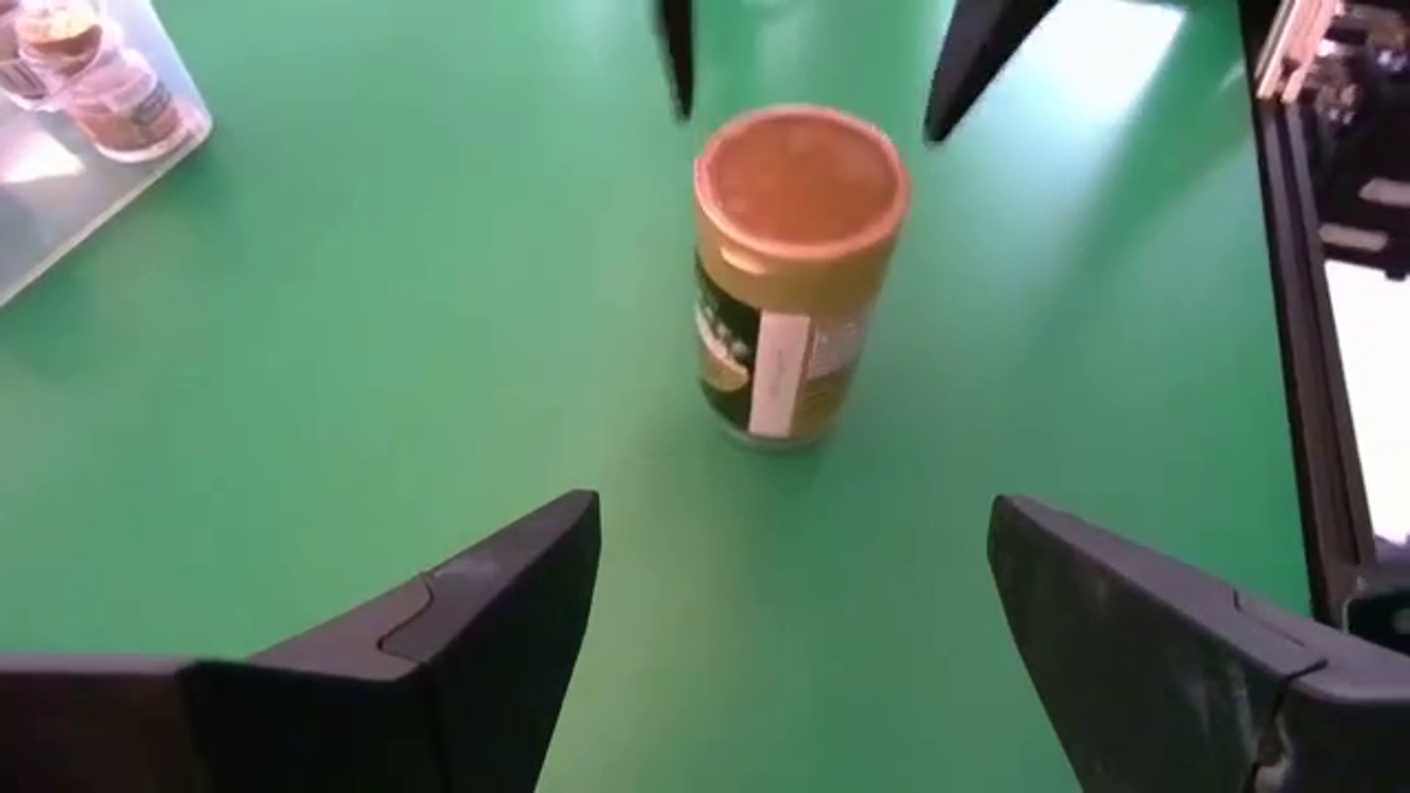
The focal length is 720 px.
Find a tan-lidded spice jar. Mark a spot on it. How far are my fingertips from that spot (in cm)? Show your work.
Where the fingertips would meet: pixel (777, 529), depth ≈ 11.0 cm
Tan-lidded spice jar: pixel (798, 278), depth ≈ 18.9 cm
Ahead = object depth - fingertip depth = 18.9 - 11.0 = 7.9 cm
Right of the fingertips ≈ 1.3 cm
Down from the fingertips ≈ -5.2 cm
Straight-line distance = √(ahead² + right² + down²) = √(7.9² + 1.3² + (-5.2)²) = 9.5 cm
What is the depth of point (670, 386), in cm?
28.7
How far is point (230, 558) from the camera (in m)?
0.249
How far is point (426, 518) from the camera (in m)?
0.258
